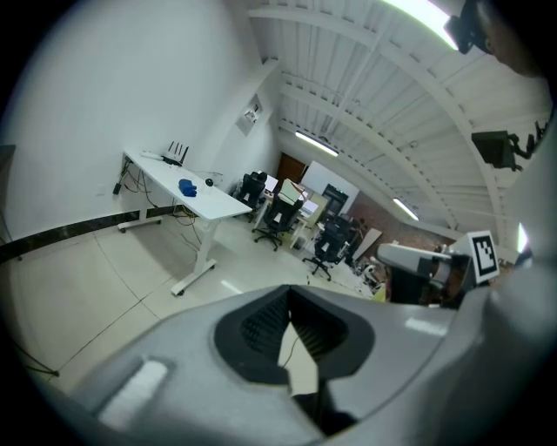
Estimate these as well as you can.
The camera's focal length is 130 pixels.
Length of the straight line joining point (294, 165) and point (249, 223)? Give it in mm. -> roughly 3007 mm
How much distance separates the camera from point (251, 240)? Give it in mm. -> 2199 mm or so.
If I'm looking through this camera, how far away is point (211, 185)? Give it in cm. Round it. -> 81 cm, roughly.
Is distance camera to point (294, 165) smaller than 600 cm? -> Yes.
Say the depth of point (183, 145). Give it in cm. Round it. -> It's about 120 cm away.
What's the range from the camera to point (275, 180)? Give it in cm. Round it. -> 319 cm from the camera.
